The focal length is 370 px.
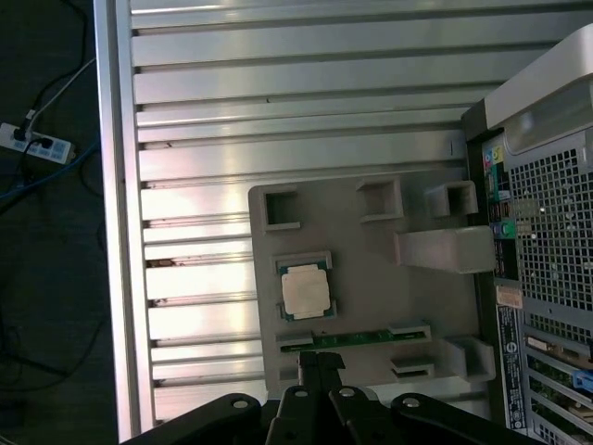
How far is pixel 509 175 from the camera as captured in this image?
1.051 feet

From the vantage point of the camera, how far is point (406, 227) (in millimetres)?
365

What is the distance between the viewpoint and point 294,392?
115 millimetres

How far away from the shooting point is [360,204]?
1.197 feet

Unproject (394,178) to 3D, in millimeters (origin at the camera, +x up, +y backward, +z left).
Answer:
(44, -329, -89)

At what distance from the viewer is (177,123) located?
1.222ft

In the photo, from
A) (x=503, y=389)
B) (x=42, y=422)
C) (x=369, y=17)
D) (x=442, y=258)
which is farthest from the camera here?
(x=42, y=422)

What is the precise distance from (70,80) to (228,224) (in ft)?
3.731

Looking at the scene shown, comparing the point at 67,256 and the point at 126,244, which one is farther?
the point at 67,256

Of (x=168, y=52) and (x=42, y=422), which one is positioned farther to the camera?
(x=42, y=422)

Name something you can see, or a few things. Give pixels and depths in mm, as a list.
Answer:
- cpu (306,291): 345 mm
- green memory stick (357,337): 352 mm
- tray (371,277): 363 mm

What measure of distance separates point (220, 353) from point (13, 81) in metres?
1.305

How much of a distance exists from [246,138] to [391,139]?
0.147 meters

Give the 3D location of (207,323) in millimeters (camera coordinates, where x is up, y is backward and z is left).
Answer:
(-95, -365, 87)

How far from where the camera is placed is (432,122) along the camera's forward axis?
377 mm

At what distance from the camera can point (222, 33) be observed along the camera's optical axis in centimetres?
37.5

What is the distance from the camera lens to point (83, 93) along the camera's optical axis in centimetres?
117.1

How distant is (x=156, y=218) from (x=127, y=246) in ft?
0.134
